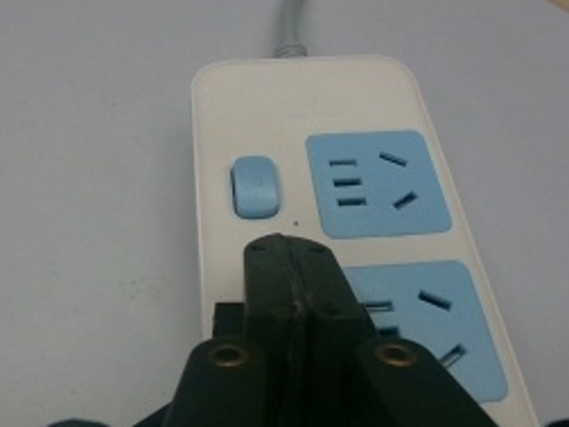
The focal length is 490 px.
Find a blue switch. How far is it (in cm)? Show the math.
Position in the image: (254, 186)
Endpoints: (233, 187), (278, 187)
Span in the image = 278 - 233 = 45 px
Real span ~ 1.2 cm
Distance from the camera = focal length * real span / span in the image = 490 * 1.2 / 45 = 13.1 cm
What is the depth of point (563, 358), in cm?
13.9
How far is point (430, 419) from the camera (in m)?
0.059
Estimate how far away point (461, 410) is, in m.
0.060
